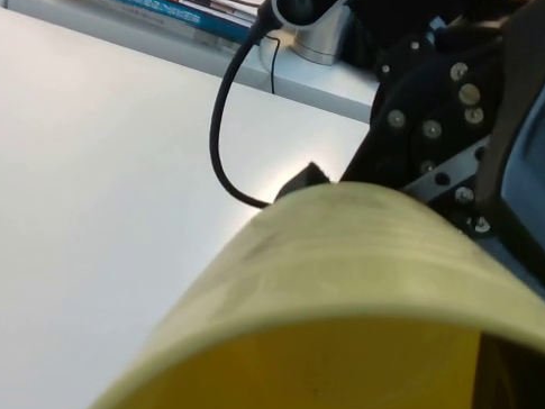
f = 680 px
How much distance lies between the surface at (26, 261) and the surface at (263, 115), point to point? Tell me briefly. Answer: Roughly 504 mm in a straight line.
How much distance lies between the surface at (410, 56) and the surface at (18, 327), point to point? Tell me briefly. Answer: Roughly 393 mm in a straight line.
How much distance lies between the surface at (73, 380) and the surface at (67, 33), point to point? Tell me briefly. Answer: Roughly 718 mm in a straight line.
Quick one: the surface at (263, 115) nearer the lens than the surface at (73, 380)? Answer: No.
